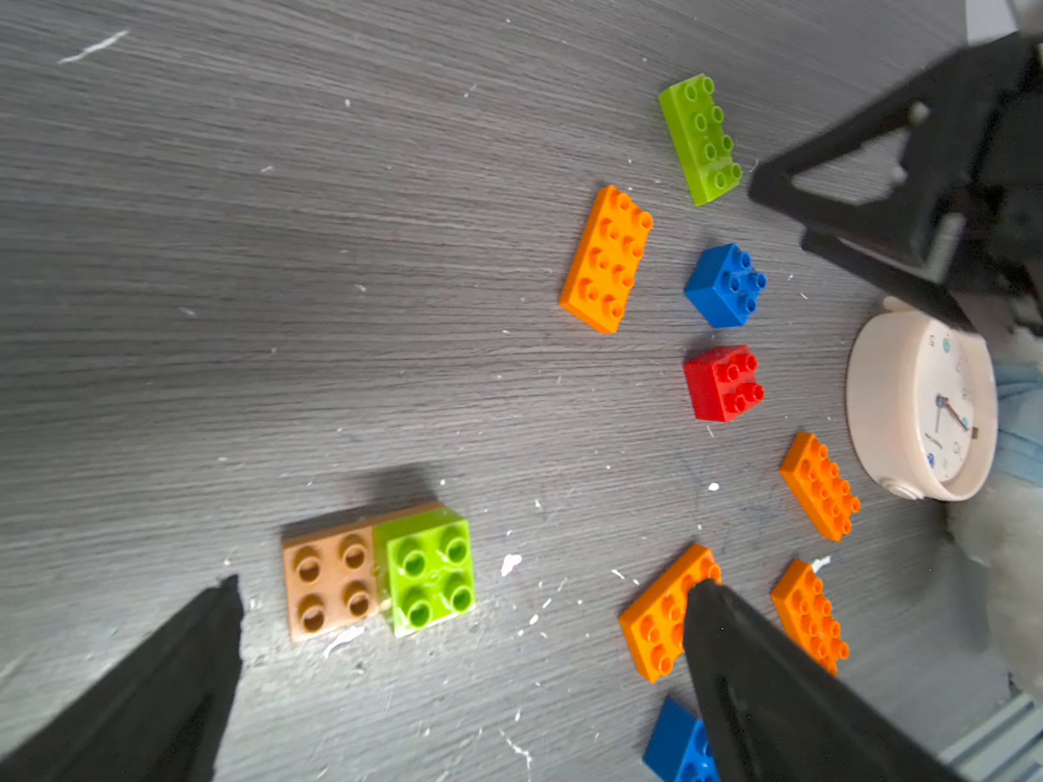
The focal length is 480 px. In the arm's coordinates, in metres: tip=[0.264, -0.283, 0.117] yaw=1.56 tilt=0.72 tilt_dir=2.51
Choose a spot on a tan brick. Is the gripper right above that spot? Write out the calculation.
Tan brick: pixel (330, 579)
Going straight down, the gripper lands at: (334, 508)
Offset right in the image ≈ -0.003 m
Offset up in the image ≈ -0.021 m
Image right, in the arm's axes = (cos(yaw), sin(yaw)) = (cos(1.56), sin(1.56)) = (0.011, 1.000)
Image up, in the arm's axes = (-sin(yaw), cos(yaw)) = (-1.000, 0.011)
Move = offset right × image right + offset up × image up = -0.003 × (0.011, 1.000) + (-0.021) × (-1.000, 0.011) = (0.021, -0.003) m
Target = tip + move = (0.264, -0.283) + (0.021, -0.003) = (0.285, -0.286) m
Length of the move = √(0.021² + (-0.003)²) = 0.021 m
Lined up (within 0.02 m)? 0.021 ≥ 0.02, so no
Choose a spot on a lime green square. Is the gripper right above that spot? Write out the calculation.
Lime green square: pixel (430, 571)
Going straight down, the gripper lands at: (334, 508)
Offset right in the image ≈ 0.027 m
Offset up in the image ≈ -0.018 m
Image right, in the arm's axes = (cos(yaw), sin(yaw)) = (cos(1.56), sin(1.56)) = (0.011, 1.000)
Image up, in the arm's axes = (-sin(yaw), cos(yaw)) = (-1.000, 0.011)
Move = offset right × image right + offset up × image up = 0.027 × (0.011, 1.000) + (-0.018) × (-1.000, 0.011) = (0.018, 0.027) m
Target = tip + move = (0.264, -0.283) + (0.018, 0.027) = (0.282, -0.256) m
Length of the move = √(0.018² + 0.027²) = 0.032 m
Lined up (within 0.02 m)? 0.032 ≥ 0.02, so no
